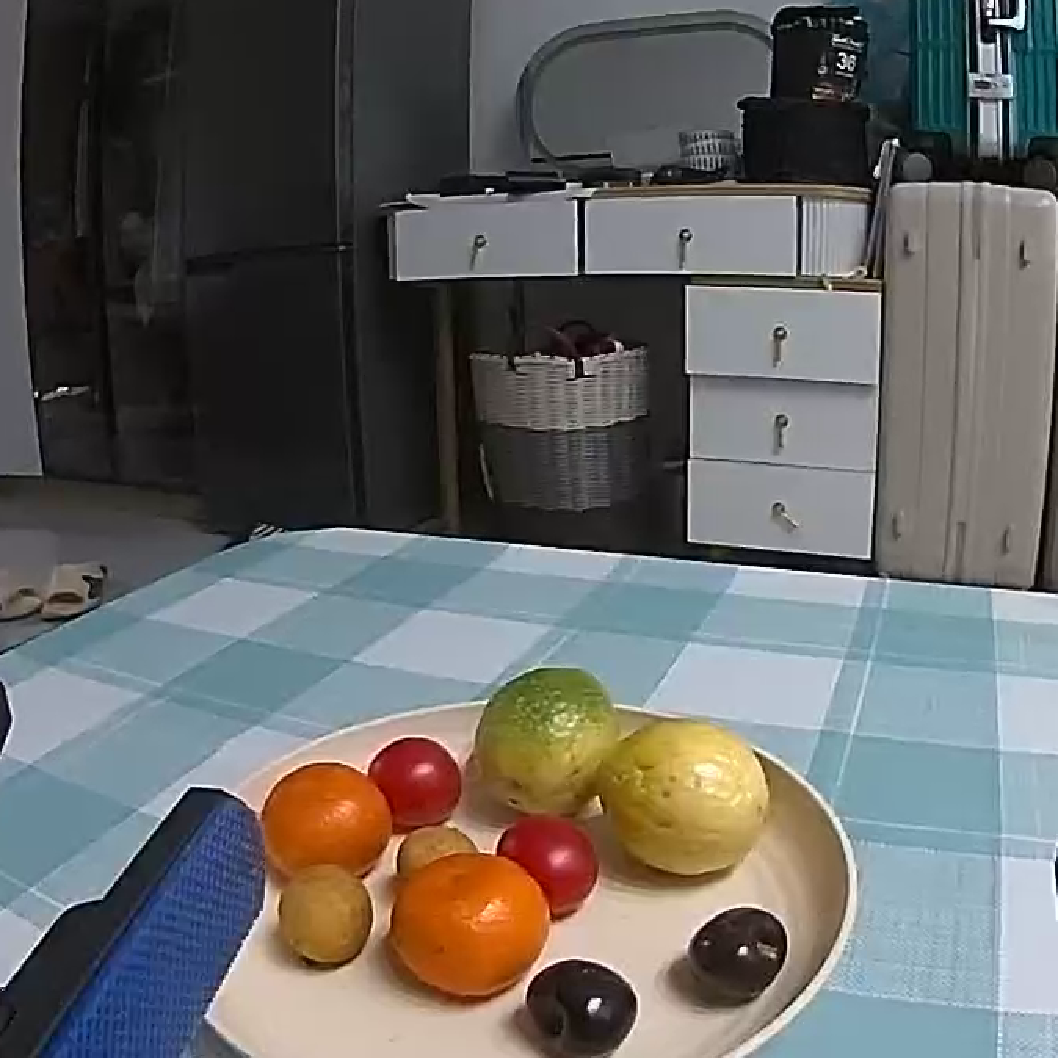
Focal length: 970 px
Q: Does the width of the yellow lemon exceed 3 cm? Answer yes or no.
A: yes
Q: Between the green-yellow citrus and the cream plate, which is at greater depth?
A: the green-yellow citrus
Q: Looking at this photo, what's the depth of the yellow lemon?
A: 27 cm
